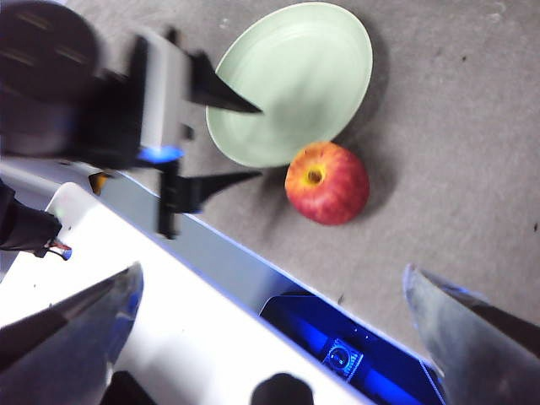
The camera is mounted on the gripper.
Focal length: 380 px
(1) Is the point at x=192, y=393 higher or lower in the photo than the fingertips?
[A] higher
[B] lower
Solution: B
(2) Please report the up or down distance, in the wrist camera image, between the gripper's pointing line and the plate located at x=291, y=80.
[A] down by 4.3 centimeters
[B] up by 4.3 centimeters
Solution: B
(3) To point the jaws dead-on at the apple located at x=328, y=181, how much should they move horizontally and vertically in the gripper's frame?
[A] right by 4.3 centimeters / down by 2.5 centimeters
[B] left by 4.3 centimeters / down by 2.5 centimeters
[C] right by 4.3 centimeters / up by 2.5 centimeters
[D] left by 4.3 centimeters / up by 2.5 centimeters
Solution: A
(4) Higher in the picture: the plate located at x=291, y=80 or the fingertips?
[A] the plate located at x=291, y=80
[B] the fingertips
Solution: A
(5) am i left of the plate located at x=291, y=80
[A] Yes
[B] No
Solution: A
